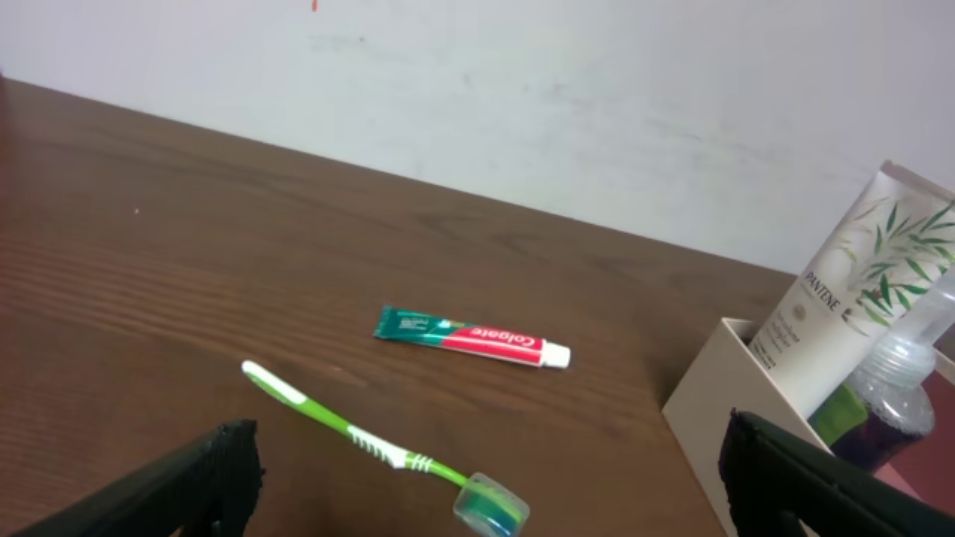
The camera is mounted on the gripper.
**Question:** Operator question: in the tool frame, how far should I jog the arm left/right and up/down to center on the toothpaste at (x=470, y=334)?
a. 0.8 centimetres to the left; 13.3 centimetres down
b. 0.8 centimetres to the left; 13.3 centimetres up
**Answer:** a

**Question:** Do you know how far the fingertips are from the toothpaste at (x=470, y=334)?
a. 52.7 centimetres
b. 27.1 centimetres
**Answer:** b

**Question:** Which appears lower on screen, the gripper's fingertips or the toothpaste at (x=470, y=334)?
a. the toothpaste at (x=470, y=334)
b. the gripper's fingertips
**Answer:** b

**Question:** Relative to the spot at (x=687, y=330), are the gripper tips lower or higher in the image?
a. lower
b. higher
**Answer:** a

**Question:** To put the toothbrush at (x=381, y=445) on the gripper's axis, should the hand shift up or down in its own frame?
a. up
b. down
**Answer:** b

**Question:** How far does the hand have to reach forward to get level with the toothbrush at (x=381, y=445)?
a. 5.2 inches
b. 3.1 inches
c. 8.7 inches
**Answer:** a

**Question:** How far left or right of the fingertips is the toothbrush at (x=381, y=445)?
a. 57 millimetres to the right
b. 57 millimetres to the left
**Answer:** b

